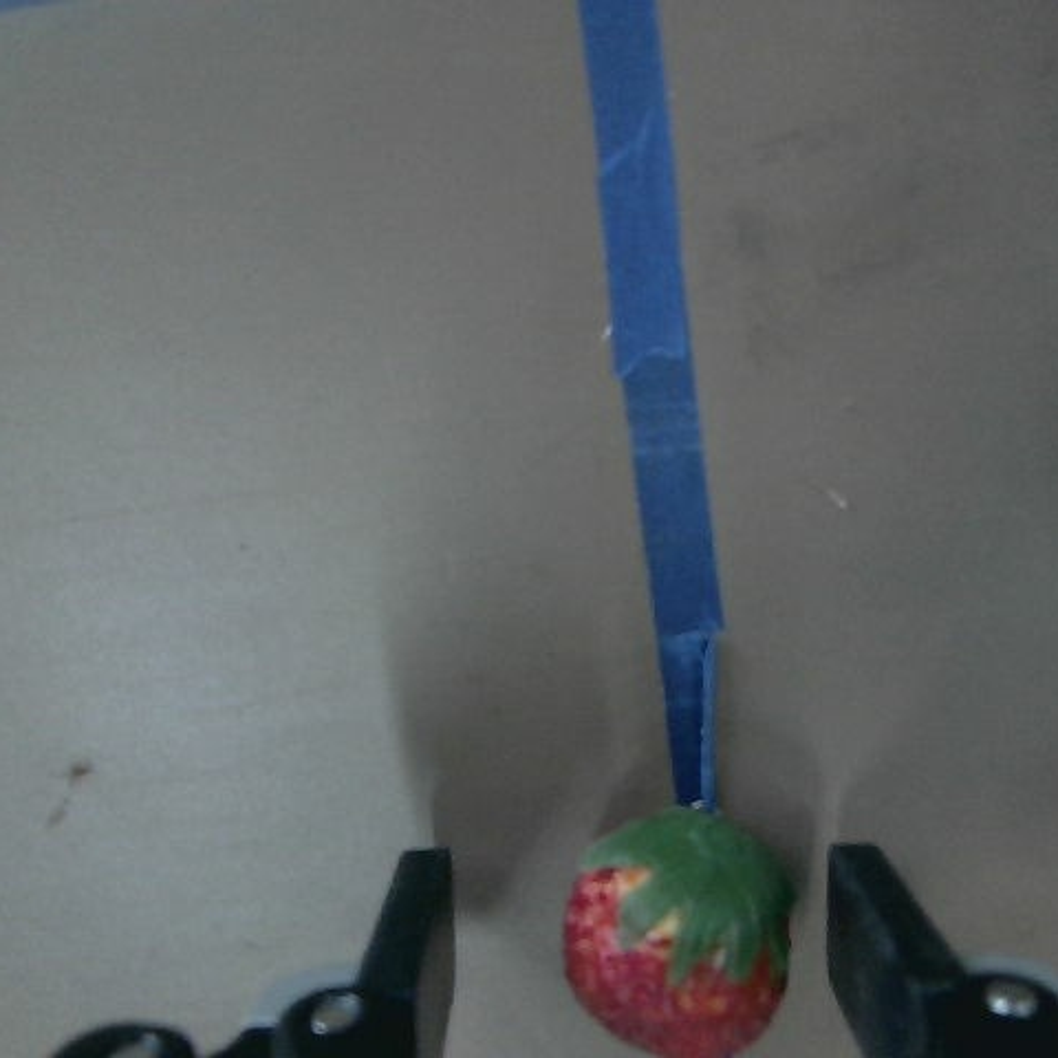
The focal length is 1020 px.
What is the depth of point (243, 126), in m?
0.14
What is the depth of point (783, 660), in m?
0.15
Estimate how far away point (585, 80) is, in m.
0.14
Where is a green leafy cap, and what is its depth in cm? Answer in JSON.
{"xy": [726, 887], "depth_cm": 13.7}
